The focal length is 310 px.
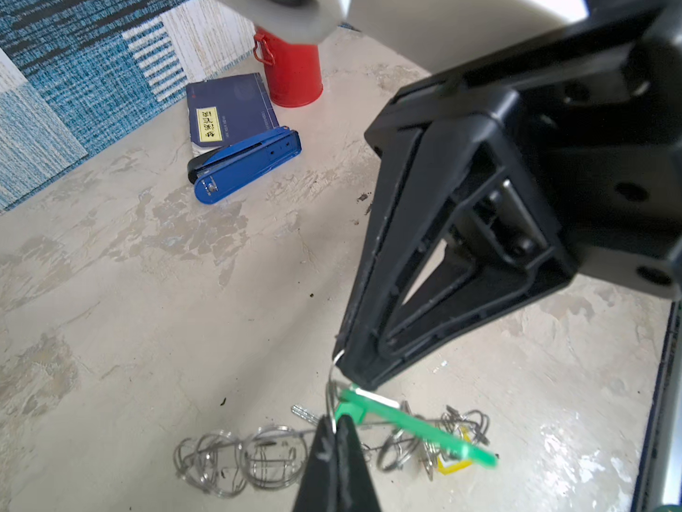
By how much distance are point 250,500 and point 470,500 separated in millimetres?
161

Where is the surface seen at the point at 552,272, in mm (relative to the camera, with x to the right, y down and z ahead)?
(69, 5, 105)

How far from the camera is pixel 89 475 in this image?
252 millimetres

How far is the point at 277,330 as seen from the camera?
30.8cm

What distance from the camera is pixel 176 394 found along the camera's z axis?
0.922 feet

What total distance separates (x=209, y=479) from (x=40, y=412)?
0.174m

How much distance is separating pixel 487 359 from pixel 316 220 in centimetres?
22.3

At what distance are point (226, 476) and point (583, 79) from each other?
0.300m

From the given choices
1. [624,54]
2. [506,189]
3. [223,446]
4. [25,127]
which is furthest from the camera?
[25,127]

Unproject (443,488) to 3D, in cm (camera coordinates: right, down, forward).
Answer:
(7.4, 15.8, 23.5)

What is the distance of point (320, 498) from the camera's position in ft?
0.215

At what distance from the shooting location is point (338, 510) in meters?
0.065

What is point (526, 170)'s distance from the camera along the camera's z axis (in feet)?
0.281

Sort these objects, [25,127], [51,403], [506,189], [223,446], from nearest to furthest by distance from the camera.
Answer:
1. [506,189]
2. [223,446]
3. [51,403]
4. [25,127]

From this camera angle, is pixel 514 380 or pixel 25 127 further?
pixel 25 127

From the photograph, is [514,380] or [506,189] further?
[514,380]

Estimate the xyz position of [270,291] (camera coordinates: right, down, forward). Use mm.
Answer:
(-75, 35, 330)

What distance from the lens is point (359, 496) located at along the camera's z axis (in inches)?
2.59

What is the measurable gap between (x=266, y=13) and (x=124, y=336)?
13.09 inches

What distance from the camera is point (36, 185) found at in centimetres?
45.9

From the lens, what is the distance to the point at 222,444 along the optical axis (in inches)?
10.15
